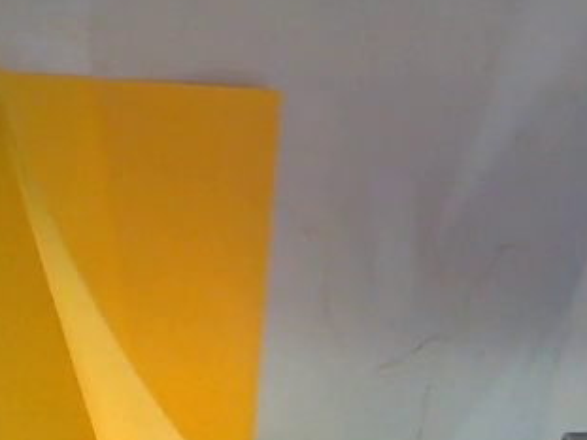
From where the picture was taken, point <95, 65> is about 5 in away.
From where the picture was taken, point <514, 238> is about 11 in away.
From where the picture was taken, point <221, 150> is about 6 in away.
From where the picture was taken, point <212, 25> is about 6 in away.
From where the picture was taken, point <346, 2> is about 7 in away.
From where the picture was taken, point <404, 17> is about 8 in away.
